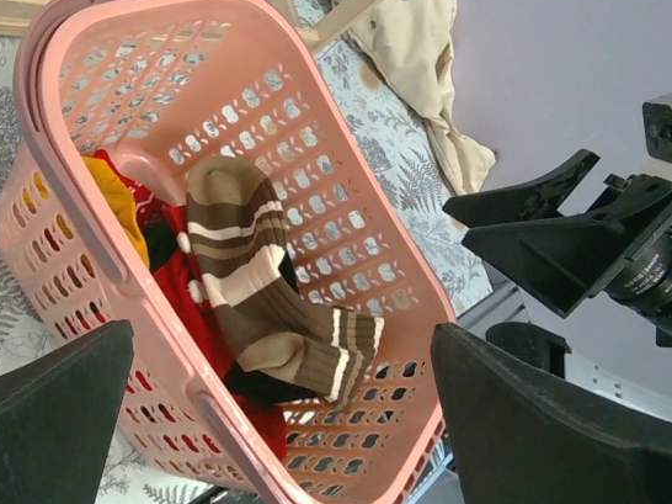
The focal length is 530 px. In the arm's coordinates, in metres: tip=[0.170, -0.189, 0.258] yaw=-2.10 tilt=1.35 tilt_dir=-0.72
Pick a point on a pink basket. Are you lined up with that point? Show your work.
Pink basket: at (166, 77)
Where the gripper would land if lowered vertically: (23, 416)
Error right in the image: about 0.020 m
Error up in the image: about 0.207 m
Image right, in the arm's axes = (cos(yaw), sin(yaw)) = (cos(-2.10), sin(-2.10)) = (-0.505, -0.863)
Image up, in the arm's axes = (-sin(yaw), cos(yaw)) = (0.863, -0.505)
Move = error right * image right + error up * image up = 0.020 * (-0.505, -0.863) + 0.207 * (0.863, -0.505) = (0.169, -0.122) m
Goal = tip + move = (0.170, -0.189) + (0.169, -0.122) = (0.339, -0.311) m
Distance to move = sqrt(0.169^2 + (-0.122)^2) = 0.208 m
Lined up (within 0.02 m)? 0.208 >= 0.02, so no
